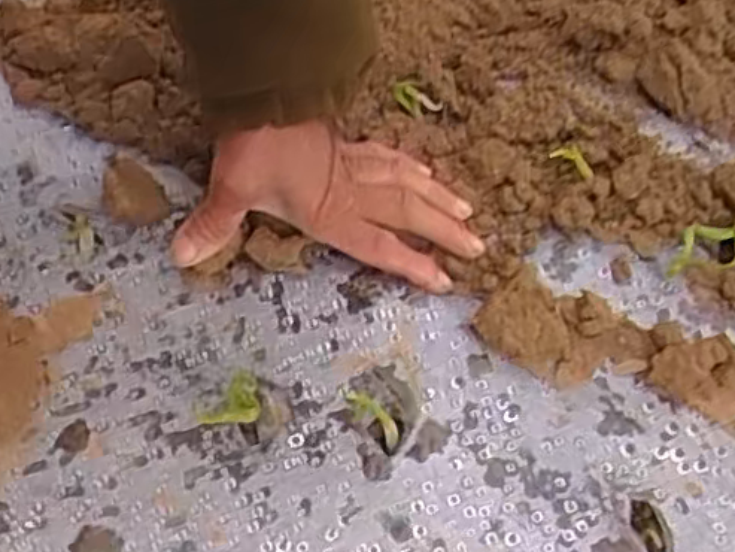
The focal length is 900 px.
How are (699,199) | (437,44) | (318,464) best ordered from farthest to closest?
(437,44)
(699,199)
(318,464)

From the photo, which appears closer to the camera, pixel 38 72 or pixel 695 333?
pixel 695 333

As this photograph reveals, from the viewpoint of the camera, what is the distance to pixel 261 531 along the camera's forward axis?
40.5cm

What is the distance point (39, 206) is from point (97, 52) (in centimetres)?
11.7

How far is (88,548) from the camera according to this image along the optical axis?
0.399m

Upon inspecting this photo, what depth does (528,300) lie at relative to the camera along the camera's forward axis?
466 millimetres

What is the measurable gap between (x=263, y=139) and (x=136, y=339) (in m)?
0.123

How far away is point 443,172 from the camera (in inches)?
20.59

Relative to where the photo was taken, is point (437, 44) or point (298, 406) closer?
point (298, 406)

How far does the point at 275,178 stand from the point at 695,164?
0.853 feet

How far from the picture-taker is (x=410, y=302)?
1.517ft

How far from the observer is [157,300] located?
1.554ft

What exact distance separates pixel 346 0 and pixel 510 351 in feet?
0.610

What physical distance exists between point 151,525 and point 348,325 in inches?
5.34

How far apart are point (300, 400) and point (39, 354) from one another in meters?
0.141

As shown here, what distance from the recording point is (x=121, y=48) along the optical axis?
0.550 m

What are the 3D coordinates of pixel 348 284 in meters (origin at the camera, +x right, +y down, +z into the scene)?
(-0.010, 0.004, 0.473)

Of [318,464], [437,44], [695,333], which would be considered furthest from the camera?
[437,44]

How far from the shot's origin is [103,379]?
45.0 cm

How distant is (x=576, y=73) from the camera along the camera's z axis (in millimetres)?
575

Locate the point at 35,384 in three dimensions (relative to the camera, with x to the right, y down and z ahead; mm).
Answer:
(-169, 55, 453)

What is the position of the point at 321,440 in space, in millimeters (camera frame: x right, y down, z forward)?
(-22, 78, 427)

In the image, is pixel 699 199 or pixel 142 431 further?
pixel 699 199
